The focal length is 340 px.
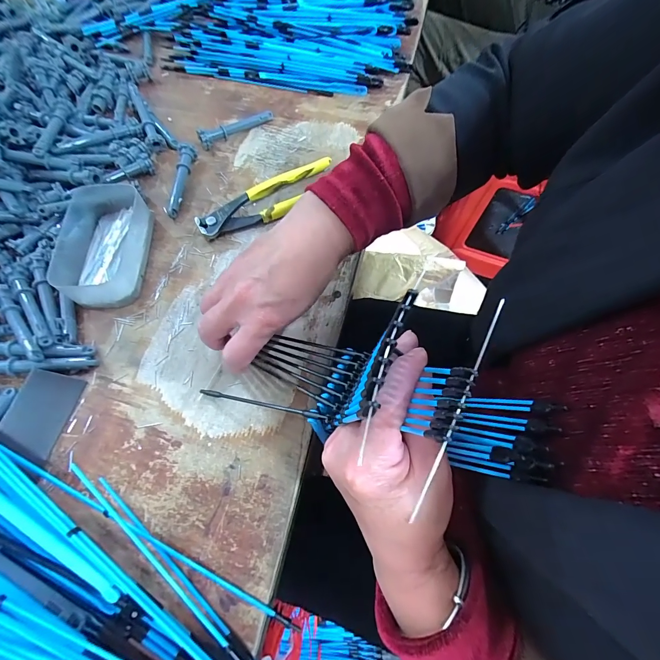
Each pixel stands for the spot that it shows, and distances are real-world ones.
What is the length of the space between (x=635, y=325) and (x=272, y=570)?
0.249 m

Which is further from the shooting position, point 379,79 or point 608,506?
point 379,79

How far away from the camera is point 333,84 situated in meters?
0.452

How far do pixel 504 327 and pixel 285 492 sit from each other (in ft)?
0.621

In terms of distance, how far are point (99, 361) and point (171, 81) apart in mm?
432

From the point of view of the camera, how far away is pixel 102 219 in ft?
1.186

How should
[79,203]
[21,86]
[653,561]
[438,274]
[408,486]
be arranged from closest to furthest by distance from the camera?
1. [653,561]
2. [408,486]
3. [79,203]
4. [21,86]
5. [438,274]

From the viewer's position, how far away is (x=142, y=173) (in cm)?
38.8

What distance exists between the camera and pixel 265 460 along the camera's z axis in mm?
257

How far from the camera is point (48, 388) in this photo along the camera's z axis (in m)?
0.269

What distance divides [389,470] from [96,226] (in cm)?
37.7

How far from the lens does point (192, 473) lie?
254 millimetres

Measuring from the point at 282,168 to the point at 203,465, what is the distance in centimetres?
32.8

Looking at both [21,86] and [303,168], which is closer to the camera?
[303,168]

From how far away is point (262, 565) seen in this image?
8.97 inches

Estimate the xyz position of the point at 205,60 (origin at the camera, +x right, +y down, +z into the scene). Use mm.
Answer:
(-176, -383, 483)

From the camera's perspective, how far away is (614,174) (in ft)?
0.541

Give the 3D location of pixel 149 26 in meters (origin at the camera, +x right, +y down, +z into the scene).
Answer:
(-0.281, -0.473, 0.530)

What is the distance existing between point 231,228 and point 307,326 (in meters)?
0.137

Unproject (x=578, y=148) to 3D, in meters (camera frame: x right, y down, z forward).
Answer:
(0.132, -0.097, 0.180)

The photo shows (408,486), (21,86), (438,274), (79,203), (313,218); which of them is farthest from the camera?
(438,274)

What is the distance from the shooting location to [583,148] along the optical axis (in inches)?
7.01

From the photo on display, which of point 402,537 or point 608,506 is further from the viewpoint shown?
point 402,537
